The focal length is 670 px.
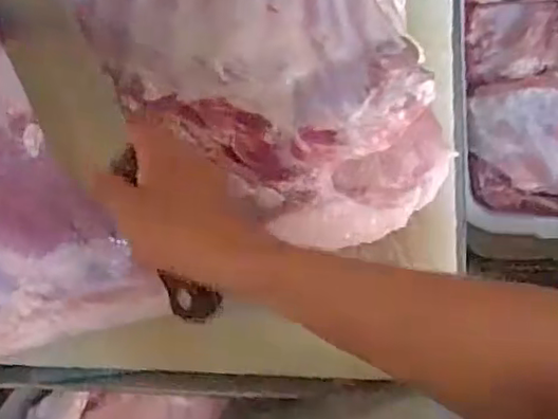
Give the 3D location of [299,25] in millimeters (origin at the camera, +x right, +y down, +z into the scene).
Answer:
(14, -128, 465)

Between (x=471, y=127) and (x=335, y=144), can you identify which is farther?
(x=471, y=127)

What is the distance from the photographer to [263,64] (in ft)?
1.517

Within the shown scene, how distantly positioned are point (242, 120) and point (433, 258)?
0.172m

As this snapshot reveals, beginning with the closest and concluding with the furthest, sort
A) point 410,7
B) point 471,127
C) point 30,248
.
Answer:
point 30,248, point 410,7, point 471,127

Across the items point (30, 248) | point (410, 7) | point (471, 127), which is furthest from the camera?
point (471, 127)

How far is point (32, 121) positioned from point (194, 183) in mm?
133

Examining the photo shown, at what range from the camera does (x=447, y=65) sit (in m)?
0.503

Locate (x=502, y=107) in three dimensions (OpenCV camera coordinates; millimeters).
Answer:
(245, -113, 755)

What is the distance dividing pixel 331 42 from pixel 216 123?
0.319ft

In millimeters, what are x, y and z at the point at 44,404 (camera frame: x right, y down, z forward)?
(-427, 355, 1192)

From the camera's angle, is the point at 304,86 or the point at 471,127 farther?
the point at 471,127

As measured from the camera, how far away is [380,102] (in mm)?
463

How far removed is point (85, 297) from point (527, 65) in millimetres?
583

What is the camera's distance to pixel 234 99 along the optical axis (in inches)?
18.16

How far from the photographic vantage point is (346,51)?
0.465 m

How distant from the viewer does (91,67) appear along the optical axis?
478 millimetres

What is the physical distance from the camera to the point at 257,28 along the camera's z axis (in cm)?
46.4

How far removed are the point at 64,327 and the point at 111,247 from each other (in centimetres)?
6.5

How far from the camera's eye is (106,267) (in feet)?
1.527

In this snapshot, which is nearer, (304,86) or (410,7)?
(304,86)

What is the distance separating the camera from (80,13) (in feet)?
1.574

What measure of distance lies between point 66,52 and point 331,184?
0.217 metres
